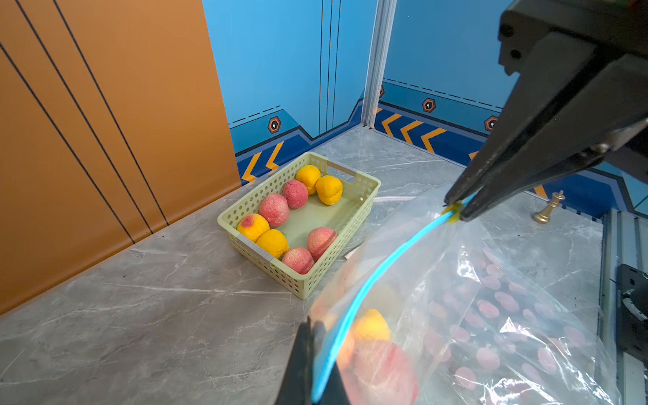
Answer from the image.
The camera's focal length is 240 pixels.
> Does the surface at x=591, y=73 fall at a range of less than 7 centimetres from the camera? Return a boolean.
false
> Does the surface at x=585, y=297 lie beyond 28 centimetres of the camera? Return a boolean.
true
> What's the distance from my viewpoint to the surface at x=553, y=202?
56.5 centimetres
